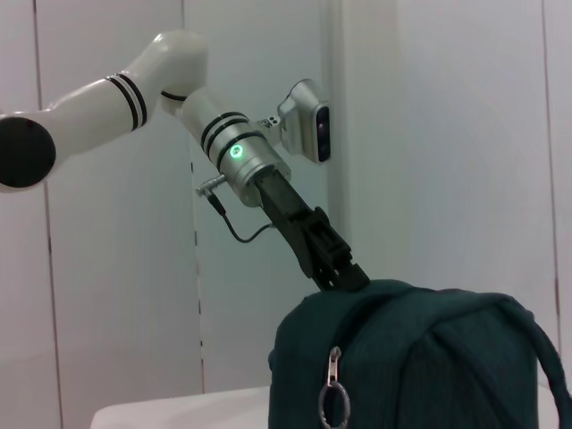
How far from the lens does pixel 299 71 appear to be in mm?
1533

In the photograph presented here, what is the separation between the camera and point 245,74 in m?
1.53

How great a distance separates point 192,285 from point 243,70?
2.189 ft

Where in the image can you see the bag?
(420,357)

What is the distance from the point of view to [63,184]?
5.133 feet

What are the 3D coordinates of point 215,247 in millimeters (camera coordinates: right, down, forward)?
(-229, 94, 1628)

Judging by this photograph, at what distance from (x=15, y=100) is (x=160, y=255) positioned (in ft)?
1.91

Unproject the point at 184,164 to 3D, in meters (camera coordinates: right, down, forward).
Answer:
(-0.322, -0.156, 1.623)

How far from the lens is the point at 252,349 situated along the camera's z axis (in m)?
1.69

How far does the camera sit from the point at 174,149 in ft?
5.29

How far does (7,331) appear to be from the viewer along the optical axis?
1574 millimetres

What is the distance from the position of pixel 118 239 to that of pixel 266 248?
0.44 meters

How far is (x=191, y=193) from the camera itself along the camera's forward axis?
164.4 centimetres

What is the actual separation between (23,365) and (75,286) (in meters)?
0.27

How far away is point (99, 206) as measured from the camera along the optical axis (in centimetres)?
159.5
